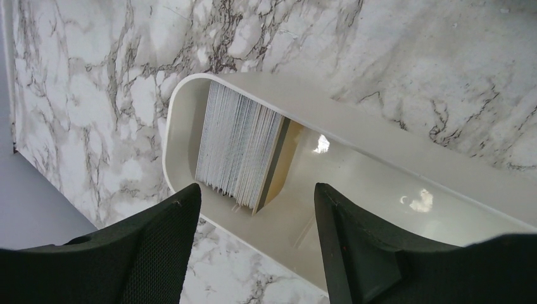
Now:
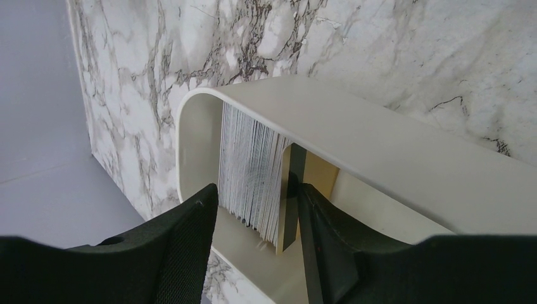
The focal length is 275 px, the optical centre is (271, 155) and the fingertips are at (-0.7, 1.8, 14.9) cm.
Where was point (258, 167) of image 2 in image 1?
[237, 140]
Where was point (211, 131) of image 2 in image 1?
[193, 114]
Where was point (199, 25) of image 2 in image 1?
[172, 24]
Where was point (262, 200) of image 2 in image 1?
[240, 170]
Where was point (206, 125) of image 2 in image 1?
[192, 108]
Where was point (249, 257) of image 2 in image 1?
[224, 218]
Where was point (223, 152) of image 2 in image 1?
[205, 131]
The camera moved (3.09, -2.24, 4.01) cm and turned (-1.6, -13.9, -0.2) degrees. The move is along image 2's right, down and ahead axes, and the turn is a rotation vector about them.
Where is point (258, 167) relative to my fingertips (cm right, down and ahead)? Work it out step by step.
Same point in image 1: (237, 140)
Lens distortion: small
Corrected for the turn = (237, 140) rotated by (1.6, 13.9, 0.2) degrees = (304, 132)
Shift in x = 304 − 258 = 46 px
Pixels from centre = 304 − 271 = 33 px
Depth = (focal length × move right − pixels from centre × move ahead) / shift = (275 × 3.09 − 33 × 4.01) / 46 = (849.75 − 132.33) / 46 = 717.42 / 46 = 15.6 cm
Right of the camera = (x − centre x) × depth / focal length = (258 − 271) × 15.6 / 275 = -0.7 cm
Down from the camera = (y − centre y) × depth / focal length = (167 − 155) × 15.6 / 275 = 0.7 cm
From the fingertips = (right, down, depth) − fingertips = (-0.7, 0.7, 15.6) − (-0.7, 1.8, 14.9) = (0.0, -1.1, 0.7) cm
Is that point where the fingertips would close? maybe
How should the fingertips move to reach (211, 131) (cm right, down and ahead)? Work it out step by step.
Same point in image 1: (193, 114)
Lens distortion: small
Corrected for the turn = (193, 114) rotated by (1.6, 13.9, 0.2) degrees = (262, 108)
Shift in x = 262 − 211 = 51 px
Pixels from centre = 262 − 271 = -9 px
Depth = (focal length × move right − pixels from centre × move ahead) / shift = (275 × 3.09 − (-9) × 4.01) / 51 = (849.75 − (-36.09)) / 51 = 885.84 / 51 = 17.4 cm
Right of the camera = (x − centre x) × depth / focal length = (211 − 271) × 17.4 / 275 = -3.8 cm
Down from the camera = (y − centre y) × depth / focal length = (131 − 155) × 17.4 / 275 = -1.5 cm
From the fingertips = (right, down, depth) − fingertips = (-3.8, -1.5, 17.4) − (-0.7, 1.8, 14.9) = (-3.1, -3.3, 2.5) cm
Is that point where the fingertips would close? no
